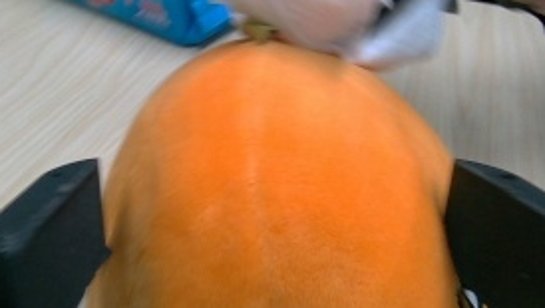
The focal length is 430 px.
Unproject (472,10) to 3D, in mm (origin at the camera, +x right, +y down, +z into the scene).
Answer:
(182, -132, 412)

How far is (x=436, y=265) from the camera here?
0.088m

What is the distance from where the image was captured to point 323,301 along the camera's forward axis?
0.074 meters

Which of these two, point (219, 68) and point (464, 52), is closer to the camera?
point (219, 68)

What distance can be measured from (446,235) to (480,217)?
10mm

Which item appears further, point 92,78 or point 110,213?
point 92,78

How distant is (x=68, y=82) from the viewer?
0.279m

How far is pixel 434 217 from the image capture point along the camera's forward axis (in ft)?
0.313

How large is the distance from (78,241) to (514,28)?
0.420 meters

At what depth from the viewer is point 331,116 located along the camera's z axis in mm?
93

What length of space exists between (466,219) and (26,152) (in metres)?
0.224

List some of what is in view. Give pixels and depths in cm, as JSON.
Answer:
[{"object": "fruit", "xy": [281, 221], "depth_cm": 7.6}, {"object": "tissue", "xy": [301, 4], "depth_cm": 11.8}]

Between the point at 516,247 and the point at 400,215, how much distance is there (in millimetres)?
20

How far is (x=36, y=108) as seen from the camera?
0.843 feet

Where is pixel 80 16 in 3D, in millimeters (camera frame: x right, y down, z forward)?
(-161, -115, 346)

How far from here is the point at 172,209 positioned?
81mm

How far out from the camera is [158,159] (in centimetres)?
8.8

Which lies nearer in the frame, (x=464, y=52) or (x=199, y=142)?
(x=199, y=142)
